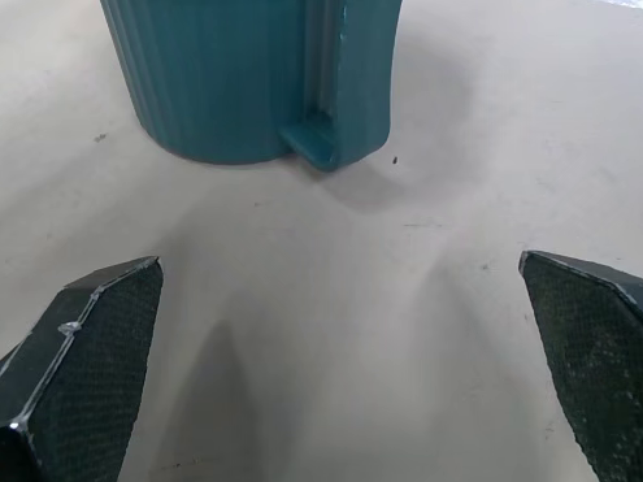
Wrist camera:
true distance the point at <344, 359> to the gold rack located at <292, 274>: Not in the image.
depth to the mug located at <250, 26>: 0.119 m.
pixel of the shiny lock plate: No shiny lock plate in view.
